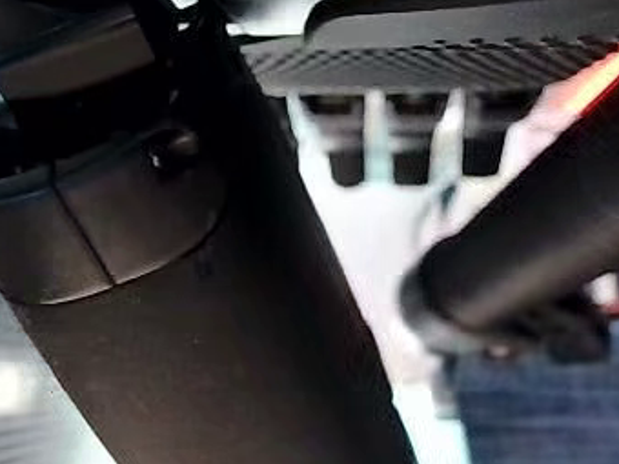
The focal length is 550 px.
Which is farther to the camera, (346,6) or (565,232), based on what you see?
(565,232)

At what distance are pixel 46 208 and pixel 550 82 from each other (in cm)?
7.1

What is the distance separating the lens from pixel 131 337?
6.6 cm

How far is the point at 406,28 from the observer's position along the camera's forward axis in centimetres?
6.4

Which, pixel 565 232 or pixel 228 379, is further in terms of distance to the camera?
pixel 565 232

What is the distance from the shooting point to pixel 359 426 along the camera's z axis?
0.08 metres

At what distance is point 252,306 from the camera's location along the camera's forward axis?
0.07 meters

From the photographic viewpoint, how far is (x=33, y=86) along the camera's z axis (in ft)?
0.18

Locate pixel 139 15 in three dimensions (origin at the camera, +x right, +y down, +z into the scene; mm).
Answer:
(-16, -20, 55)

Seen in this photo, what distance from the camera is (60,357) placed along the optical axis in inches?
2.65

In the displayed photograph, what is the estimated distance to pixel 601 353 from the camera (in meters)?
0.18

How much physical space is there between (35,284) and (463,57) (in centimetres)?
6.1

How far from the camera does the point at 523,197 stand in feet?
0.44

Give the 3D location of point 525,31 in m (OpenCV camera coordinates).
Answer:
(0.025, -0.023, 0.064)

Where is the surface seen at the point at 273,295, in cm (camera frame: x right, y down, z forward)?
(-0.4, 0.8, 6.7)

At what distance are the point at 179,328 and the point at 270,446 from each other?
0.84 inches

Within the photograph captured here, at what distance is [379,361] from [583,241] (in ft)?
0.22

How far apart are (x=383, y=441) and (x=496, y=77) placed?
2.24 inches

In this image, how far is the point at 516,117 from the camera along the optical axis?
11.7 centimetres

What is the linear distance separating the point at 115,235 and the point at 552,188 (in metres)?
0.10
